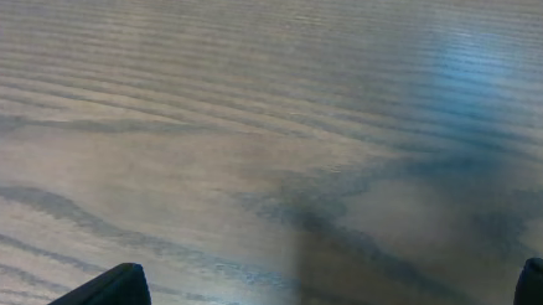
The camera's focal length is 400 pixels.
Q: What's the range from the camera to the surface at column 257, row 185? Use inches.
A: 8.4 inches.
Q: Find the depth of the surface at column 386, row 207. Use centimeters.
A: 19.5 centimeters.
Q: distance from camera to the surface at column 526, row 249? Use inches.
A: 6.8 inches.
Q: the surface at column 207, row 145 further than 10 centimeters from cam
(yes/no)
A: Yes.
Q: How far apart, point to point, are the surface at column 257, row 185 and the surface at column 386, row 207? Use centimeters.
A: 6.7 centimeters.
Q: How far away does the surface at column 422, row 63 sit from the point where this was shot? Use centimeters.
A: 21.9 centimeters.
